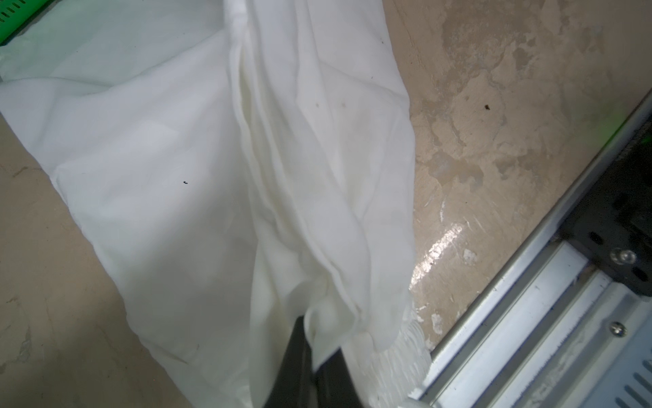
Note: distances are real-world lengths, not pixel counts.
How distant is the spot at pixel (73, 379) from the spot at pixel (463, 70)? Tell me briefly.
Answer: Around 436 millimetres.
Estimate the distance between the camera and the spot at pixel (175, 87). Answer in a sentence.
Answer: The depth is 212 millimetres.
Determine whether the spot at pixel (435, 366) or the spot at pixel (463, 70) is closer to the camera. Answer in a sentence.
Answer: The spot at pixel (435, 366) is in front.
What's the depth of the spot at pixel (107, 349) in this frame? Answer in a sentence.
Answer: Its depth is about 198 millimetres.
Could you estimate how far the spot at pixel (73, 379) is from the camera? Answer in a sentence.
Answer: Its depth is about 196 millimetres.
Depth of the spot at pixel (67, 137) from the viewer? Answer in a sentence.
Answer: The depth is 201 millimetres.
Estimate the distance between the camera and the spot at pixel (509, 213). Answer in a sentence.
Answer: It's 195 millimetres away.
